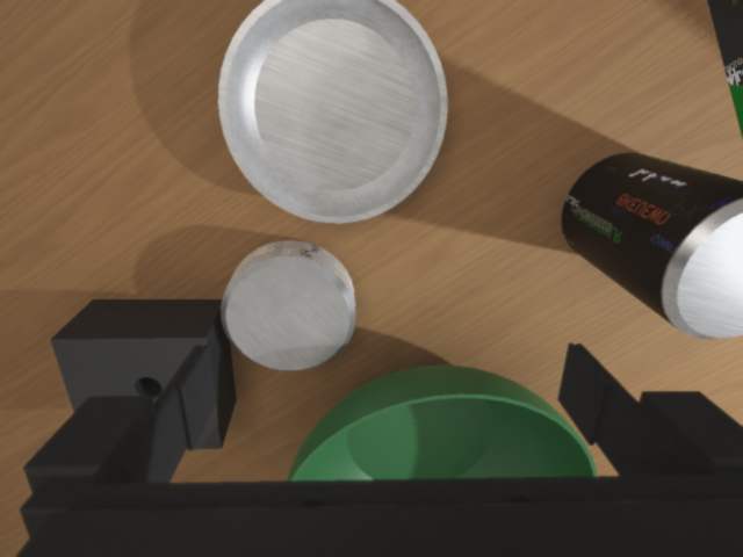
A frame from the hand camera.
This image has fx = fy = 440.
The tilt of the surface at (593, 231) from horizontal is 90 degrees.
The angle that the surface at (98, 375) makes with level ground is 0 degrees.
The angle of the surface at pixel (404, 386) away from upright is 9 degrees.
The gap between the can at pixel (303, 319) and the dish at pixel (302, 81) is 2 centimeters.
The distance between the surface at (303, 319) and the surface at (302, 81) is 14 centimeters.
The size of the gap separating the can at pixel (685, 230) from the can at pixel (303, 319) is 15 centimeters.
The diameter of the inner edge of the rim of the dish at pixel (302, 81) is 11 centimeters.
